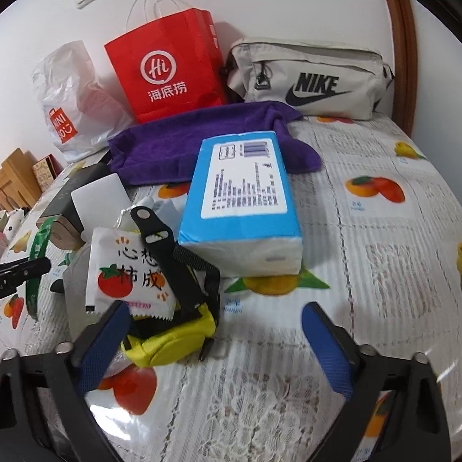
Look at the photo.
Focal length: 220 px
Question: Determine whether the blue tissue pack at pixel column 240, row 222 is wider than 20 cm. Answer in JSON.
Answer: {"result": false}

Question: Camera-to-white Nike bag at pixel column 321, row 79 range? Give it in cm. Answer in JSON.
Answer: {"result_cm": 29.9}

